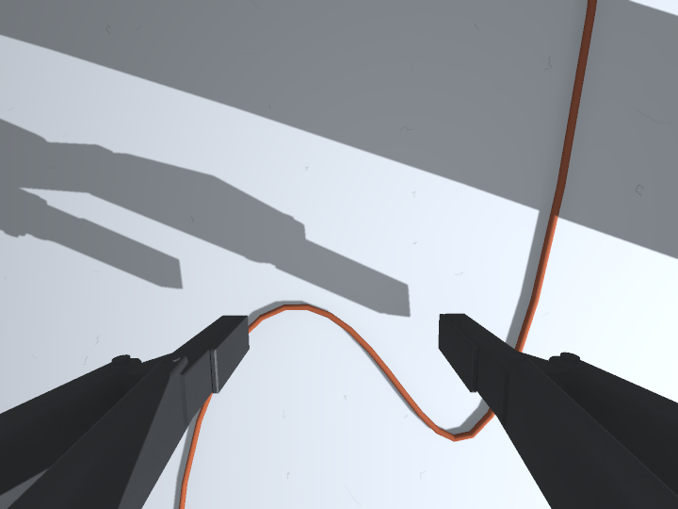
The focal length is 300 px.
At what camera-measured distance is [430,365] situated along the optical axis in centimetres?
15.6

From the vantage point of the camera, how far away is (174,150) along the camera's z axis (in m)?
0.172

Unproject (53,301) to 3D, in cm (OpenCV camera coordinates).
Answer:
(-18.4, 3.0, 19.5)

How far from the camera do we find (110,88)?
6.94 inches

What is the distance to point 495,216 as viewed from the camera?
0.475 ft

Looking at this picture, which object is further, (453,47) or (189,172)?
(189,172)

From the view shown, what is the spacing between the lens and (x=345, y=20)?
0.494ft

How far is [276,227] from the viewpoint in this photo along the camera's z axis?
0.165 m

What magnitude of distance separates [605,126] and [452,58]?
0.074 metres

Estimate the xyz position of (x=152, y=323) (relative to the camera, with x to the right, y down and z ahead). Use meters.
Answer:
(-0.113, 0.042, 0.183)

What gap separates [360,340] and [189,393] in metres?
0.088

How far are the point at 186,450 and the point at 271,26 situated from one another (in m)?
0.246

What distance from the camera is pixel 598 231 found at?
138mm

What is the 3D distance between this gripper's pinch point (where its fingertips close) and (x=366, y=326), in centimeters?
2.5

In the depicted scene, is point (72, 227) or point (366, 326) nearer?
point (366, 326)

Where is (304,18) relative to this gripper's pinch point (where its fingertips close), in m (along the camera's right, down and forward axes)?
(-0.019, -0.155, 0.016)

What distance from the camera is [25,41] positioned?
0.184 metres

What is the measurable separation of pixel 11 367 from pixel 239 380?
0.167 meters

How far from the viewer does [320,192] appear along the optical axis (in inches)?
6.26

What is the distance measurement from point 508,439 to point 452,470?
0.108 feet

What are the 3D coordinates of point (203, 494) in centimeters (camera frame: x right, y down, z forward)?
(-8.3, 14.7, 18.6)

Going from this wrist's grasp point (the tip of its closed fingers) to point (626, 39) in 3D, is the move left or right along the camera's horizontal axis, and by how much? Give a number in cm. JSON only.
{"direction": "right", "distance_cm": 12.2}

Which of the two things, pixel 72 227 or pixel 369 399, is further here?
pixel 72 227

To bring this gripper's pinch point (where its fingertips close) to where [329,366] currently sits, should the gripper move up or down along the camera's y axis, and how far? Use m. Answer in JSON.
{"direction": "down", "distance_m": 0.026}

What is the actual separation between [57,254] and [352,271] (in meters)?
0.188
